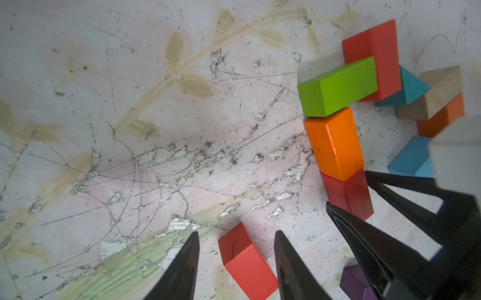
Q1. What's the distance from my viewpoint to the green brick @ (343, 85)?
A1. 5.6in.

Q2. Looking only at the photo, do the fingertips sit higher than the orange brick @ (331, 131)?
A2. No.

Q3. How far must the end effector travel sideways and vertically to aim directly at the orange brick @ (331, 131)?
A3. Right: 3.2in / up: 1.3in.

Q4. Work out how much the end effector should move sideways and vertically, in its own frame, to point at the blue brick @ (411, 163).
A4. Right: 8.3in / down: 0.8in.

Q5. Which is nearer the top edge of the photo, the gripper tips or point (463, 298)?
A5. The gripper tips.

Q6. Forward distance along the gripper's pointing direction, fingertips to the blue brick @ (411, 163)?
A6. 4.4in.

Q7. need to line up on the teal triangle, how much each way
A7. Right: 6.9in / up: 2.4in.

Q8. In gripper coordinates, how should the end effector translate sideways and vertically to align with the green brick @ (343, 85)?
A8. Right: 3.5in / up: 2.6in.

